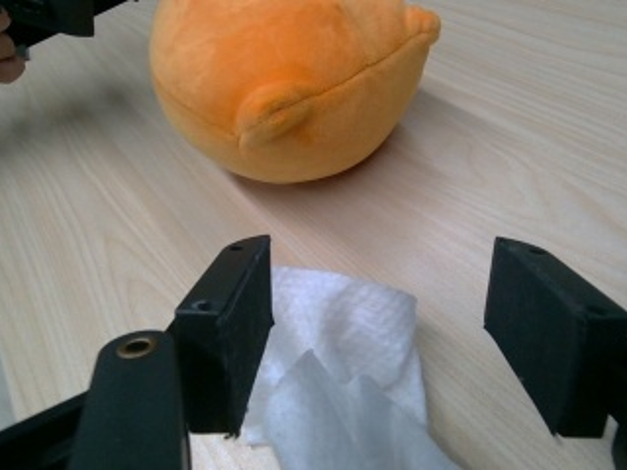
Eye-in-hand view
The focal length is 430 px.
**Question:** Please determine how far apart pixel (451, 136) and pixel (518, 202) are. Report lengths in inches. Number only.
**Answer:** 2.3

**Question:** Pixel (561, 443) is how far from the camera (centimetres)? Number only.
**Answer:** 13.3

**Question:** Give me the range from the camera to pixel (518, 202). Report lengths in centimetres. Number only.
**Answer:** 19.6

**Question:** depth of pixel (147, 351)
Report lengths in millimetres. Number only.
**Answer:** 69

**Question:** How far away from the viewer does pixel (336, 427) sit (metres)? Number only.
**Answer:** 0.131

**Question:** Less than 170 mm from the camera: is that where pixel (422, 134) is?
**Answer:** no

